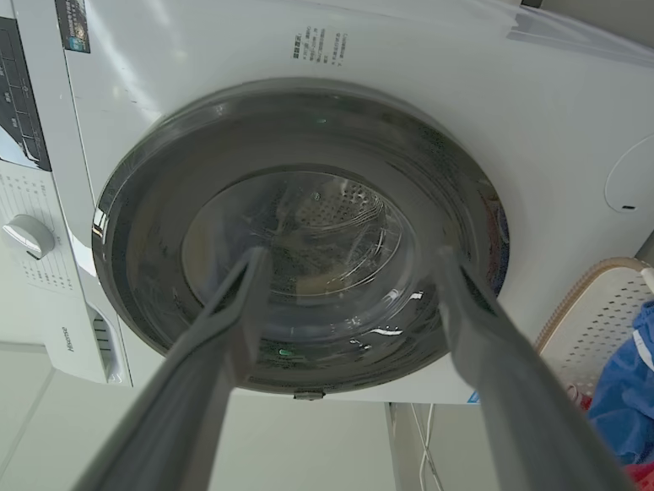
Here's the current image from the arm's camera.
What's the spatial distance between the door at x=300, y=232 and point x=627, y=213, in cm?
42.0 cm
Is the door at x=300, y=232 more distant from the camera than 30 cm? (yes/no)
yes
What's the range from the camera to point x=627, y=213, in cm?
50.6 cm
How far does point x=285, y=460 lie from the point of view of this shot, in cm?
134.1 cm
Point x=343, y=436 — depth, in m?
1.435 m
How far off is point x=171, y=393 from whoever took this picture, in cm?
7.3 cm
